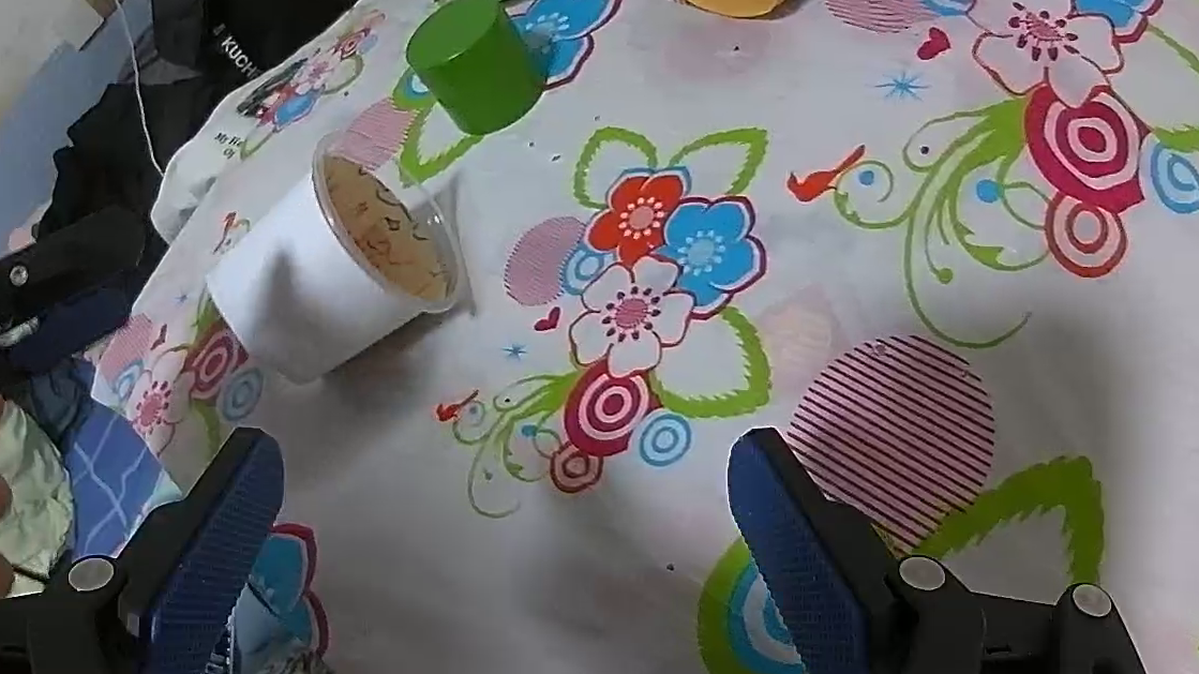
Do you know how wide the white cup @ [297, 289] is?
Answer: About 6.1 centimeters, judging by the image.
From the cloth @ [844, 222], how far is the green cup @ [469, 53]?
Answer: The distance is about 16.7 centimeters.
